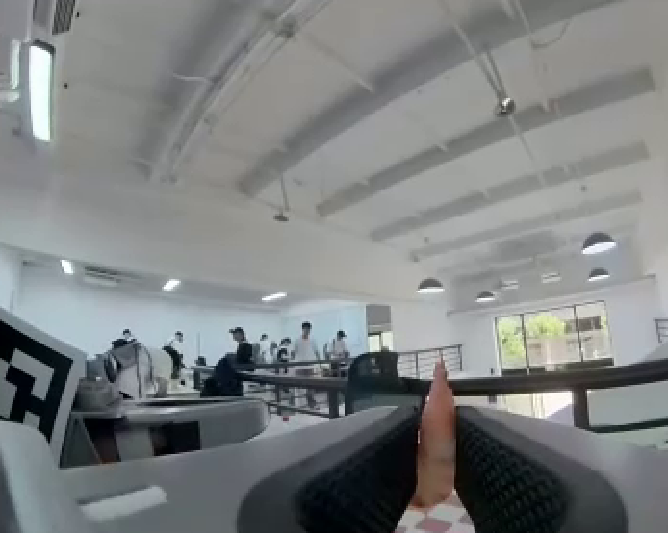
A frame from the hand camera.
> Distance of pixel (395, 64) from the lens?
235.8 centimetres
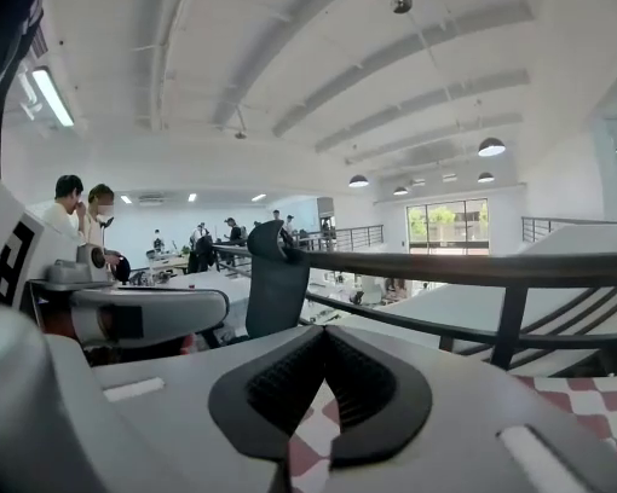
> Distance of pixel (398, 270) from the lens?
51.7 centimetres
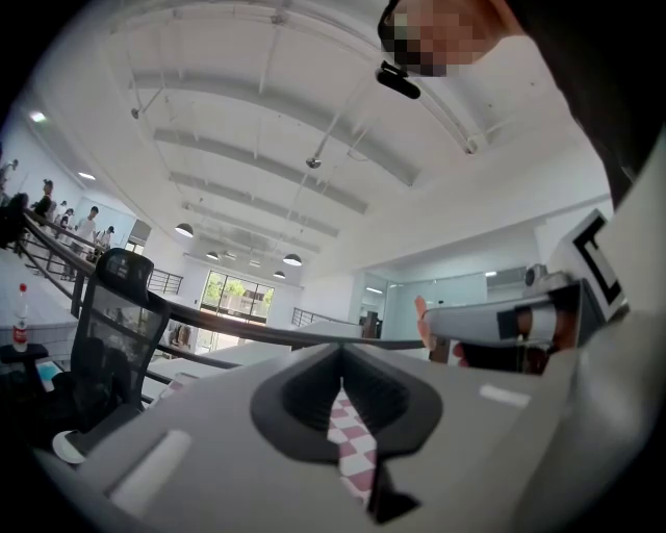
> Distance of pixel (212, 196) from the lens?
364.7 centimetres
